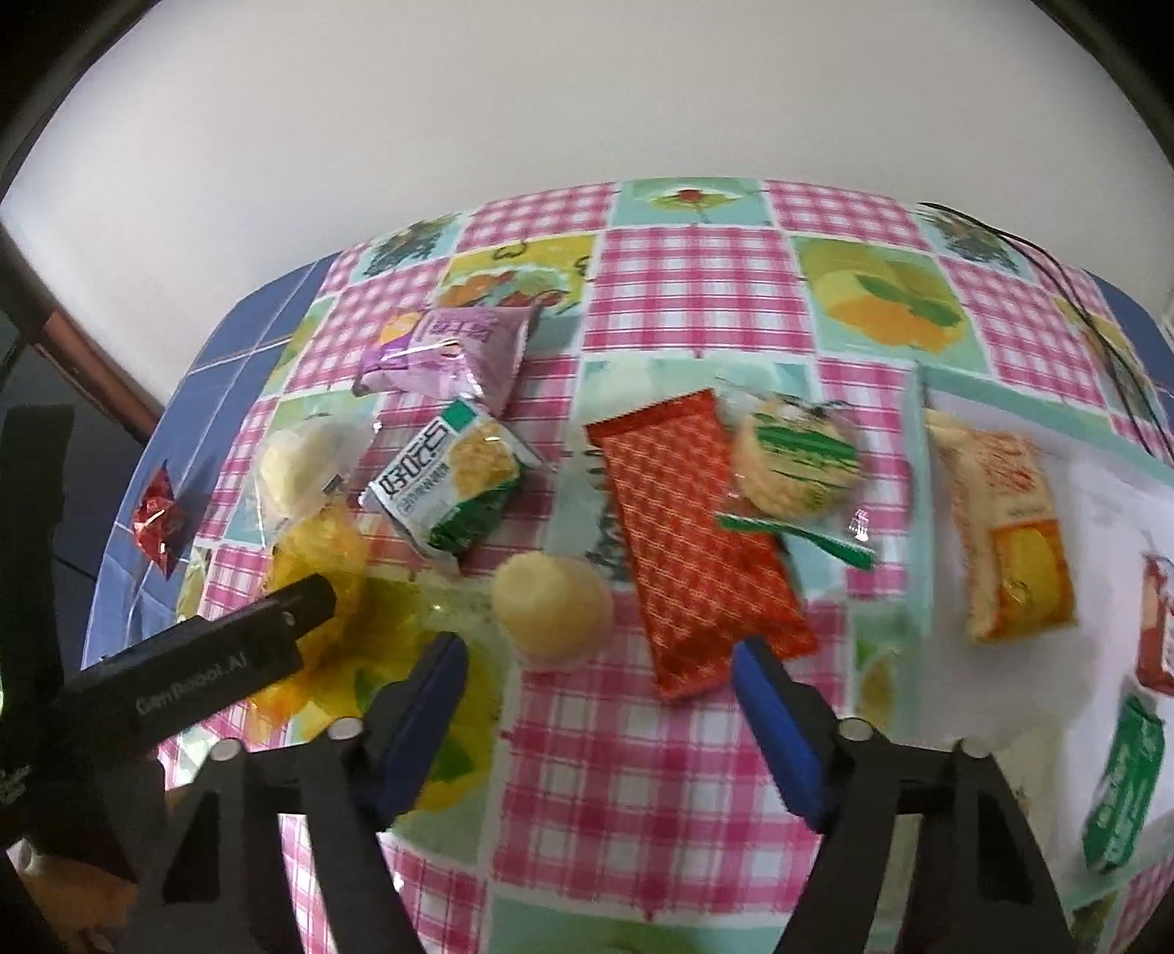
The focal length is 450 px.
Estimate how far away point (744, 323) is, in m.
0.21
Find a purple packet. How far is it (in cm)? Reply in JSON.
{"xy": [438, 352], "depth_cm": 20.6}
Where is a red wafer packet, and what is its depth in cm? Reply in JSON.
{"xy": [711, 588], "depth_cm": 15.6}
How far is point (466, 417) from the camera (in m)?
0.19
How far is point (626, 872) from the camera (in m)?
0.12
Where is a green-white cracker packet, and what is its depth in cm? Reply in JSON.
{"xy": [446, 488], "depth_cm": 17.9}
